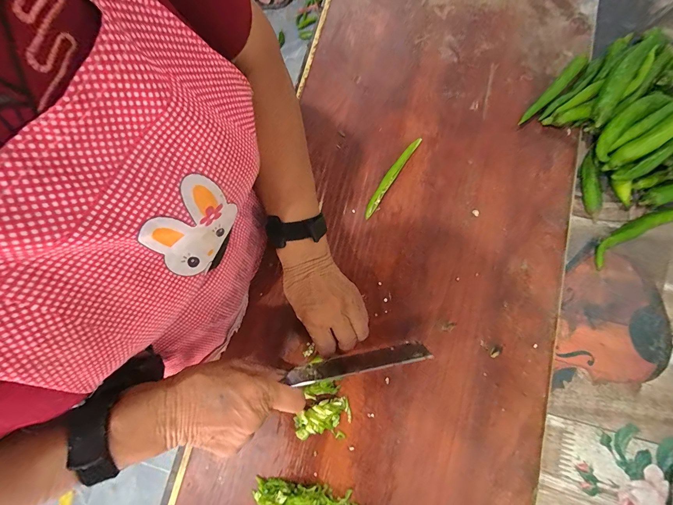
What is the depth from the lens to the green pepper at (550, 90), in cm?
42.7
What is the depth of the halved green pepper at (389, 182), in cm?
42.3
